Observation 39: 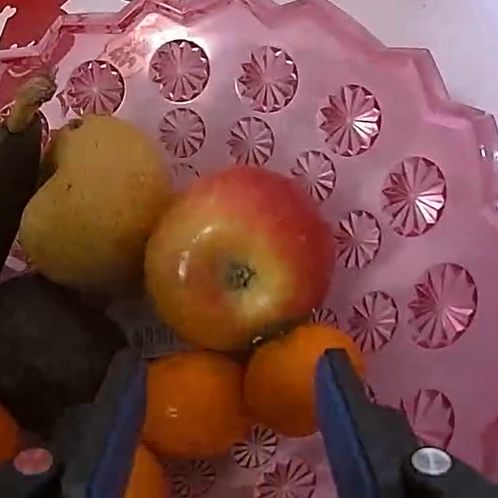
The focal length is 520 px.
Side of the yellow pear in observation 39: left.
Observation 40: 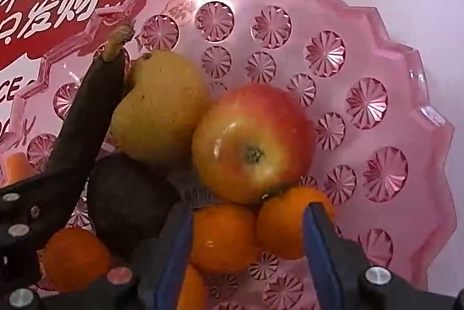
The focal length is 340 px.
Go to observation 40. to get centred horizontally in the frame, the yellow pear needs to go right.
